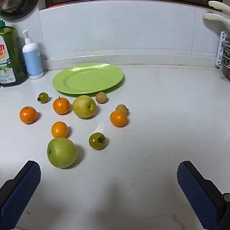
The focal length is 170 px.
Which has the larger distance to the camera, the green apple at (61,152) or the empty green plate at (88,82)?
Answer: The empty green plate
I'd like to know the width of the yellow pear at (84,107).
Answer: Roughly 5.3 centimeters
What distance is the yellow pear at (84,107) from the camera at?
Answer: Roughly 34.2 centimeters
